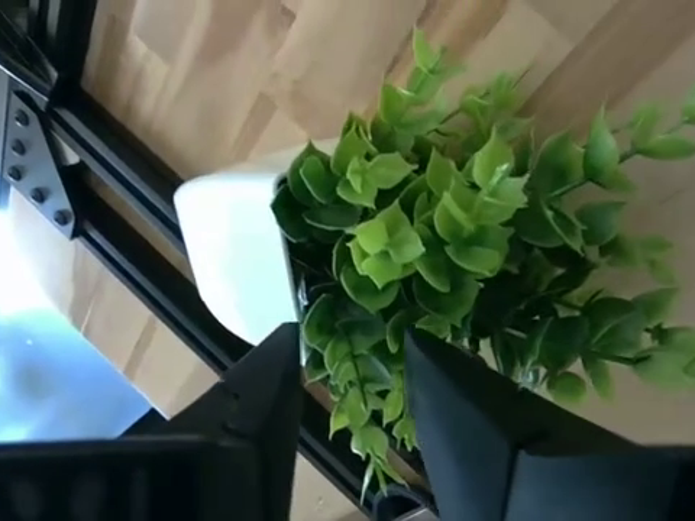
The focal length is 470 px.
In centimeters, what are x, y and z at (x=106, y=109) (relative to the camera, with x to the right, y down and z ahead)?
(-13.1, -8.2, 24.5)

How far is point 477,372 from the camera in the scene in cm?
8.2

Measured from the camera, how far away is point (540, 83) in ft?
0.519

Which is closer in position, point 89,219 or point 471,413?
point 471,413

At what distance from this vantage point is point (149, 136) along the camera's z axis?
24.1 centimetres

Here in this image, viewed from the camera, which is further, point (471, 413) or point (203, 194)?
point (203, 194)

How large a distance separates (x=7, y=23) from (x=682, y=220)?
0.292 meters

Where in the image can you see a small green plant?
[484,275]

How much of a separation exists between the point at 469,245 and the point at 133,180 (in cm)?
18.8

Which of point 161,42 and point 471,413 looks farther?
point 161,42

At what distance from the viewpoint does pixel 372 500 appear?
0.240m

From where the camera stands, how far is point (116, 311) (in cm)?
31.6

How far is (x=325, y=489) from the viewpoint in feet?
0.863

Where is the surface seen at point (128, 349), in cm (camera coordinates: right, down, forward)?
(-16.1, 6.5, 33.0)

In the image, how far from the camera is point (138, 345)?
0.322 meters

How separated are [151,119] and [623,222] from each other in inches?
8.48

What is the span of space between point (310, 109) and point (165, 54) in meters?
0.080

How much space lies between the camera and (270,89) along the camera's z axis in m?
0.201
